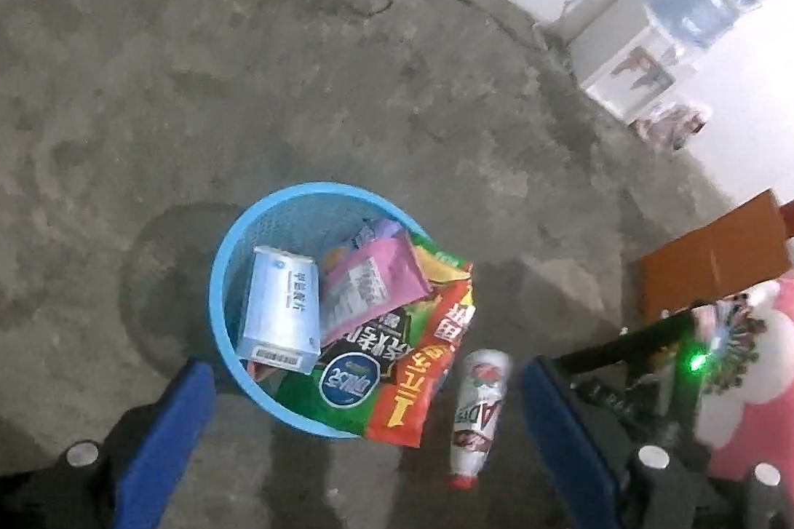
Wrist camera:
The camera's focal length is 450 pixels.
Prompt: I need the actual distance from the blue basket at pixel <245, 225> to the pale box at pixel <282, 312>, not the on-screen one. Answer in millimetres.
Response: Somewhere around 90 mm.

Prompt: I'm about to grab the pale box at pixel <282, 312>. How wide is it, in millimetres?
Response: That'd be about 75 mm.

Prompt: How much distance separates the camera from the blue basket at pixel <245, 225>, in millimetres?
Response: It's 418 mm away.

